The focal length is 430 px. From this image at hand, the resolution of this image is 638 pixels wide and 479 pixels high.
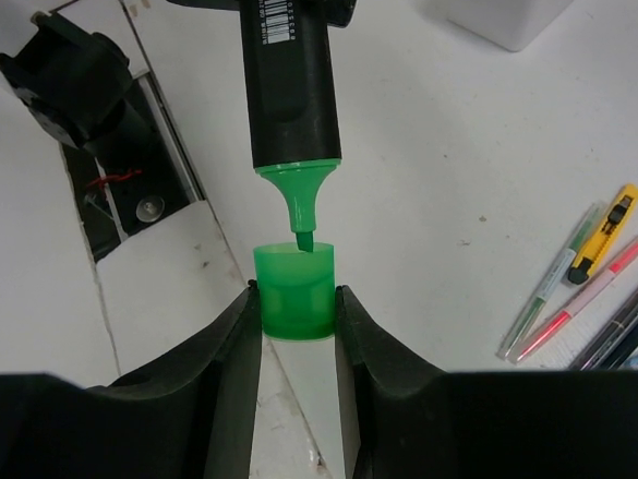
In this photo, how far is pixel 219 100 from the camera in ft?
1.56

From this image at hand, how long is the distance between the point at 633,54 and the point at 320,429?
1.440 feet

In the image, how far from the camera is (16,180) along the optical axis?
485mm

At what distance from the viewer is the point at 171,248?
1.348 ft

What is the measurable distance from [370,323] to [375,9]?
47.4 cm

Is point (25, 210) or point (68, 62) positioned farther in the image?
point (25, 210)

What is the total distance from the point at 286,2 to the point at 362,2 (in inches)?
16.86

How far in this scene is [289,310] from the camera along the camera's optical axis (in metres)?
0.13

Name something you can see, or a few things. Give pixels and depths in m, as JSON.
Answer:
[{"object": "green cap", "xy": [296, 294], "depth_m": 0.133}, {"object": "stubby black highlighter", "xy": [291, 73], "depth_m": 0.123}]

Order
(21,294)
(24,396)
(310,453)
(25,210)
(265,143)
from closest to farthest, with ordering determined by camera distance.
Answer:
1. (24,396)
2. (265,143)
3. (310,453)
4. (21,294)
5. (25,210)

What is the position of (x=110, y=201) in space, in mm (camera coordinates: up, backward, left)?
(40, -448, 218)

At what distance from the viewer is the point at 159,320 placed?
1.260ft

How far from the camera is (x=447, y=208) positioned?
1.233ft

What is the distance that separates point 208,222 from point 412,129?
215 millimetres

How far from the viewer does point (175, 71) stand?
0.51 metres

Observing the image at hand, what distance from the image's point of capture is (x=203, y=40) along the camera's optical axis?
20.41 inches

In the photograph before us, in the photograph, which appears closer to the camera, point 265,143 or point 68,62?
point 265,143

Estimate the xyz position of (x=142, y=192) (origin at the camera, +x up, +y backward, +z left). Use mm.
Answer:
(48, -441, 182)
